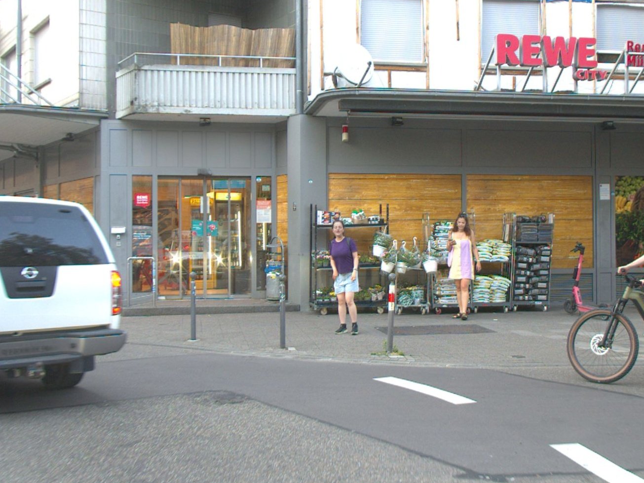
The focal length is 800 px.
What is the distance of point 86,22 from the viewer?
49.4 ft

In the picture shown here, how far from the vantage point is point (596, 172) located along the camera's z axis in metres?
15.6

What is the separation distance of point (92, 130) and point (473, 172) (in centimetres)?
752

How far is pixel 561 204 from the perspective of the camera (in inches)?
613

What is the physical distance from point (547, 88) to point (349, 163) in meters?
3.76

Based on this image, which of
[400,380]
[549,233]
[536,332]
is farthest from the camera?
[549,233]

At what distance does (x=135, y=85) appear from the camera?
47.4ft

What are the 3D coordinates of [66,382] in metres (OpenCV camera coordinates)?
(-2.43, 1.27, 7.65)

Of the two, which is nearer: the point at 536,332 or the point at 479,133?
the point at 536,332

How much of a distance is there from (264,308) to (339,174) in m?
2.73

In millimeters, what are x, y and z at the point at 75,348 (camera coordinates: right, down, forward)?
(-2067, 848, 6724)

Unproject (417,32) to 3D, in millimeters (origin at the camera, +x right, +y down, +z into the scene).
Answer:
(1847, -3836, 15226)

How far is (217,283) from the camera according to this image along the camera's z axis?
1561 cm

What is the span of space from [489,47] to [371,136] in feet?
9.79

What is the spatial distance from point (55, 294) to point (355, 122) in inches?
358

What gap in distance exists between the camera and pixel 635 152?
51.8 feet

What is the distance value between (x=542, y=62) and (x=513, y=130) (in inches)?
86.9

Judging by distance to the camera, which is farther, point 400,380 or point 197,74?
point 197,74

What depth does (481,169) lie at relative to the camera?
1525 cm

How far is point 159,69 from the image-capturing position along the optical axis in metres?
14.5

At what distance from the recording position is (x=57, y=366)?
6.64 meters

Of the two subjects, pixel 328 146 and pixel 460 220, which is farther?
pixel 328 146

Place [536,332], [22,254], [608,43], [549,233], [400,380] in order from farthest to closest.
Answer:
1. [608,43]
2. [549,233]
3. [536,332]
4. [400,380]
5. [22,254]
